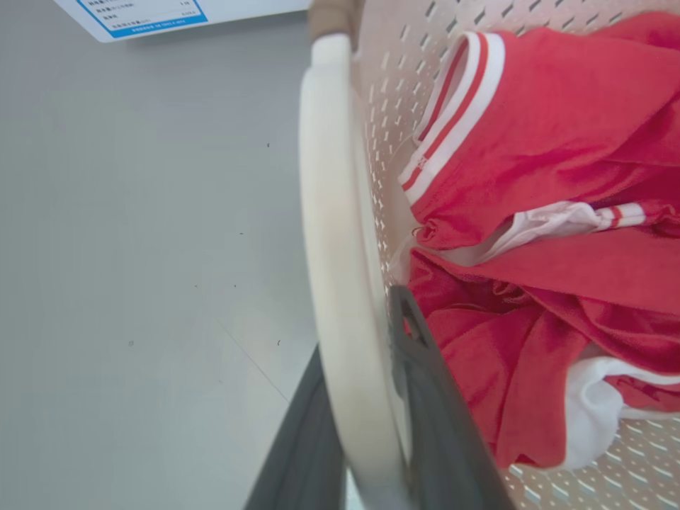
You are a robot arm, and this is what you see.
does the camera sit more than 20 inches from pixel (15,62)
Answer: Nope.
distance from camera to pixel (55,68), in inches? Leave out the unit.
Answer: 10
What depth does the camera see pixel (548,173) at, in inches? Leave out the unit.
Answer: 6
Let me know the depth of pixel (47,197). (in inches) Leave out the unit.
Answer: 10
How far into the scene is pixel (92,397), counting from the camera, in inches? Leave out the unit.
Answer: 9
Quick one: depth of pixel (483,355), in inches? Leave out the unit.
Answer: 6
